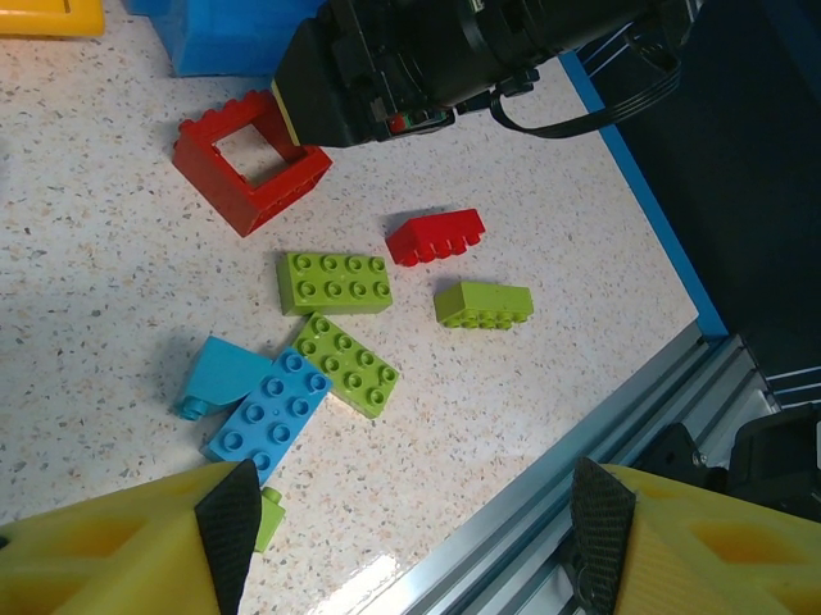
If this photo were cropped to just its left half, would most of the light blue lego near [226, 372] survive the crop?
=> yes
To crop this photo so the light blue lego near [226, 372] is cut out but the red lego near [426, 237] stays in, which side should be trimmed: left or right?
=> left
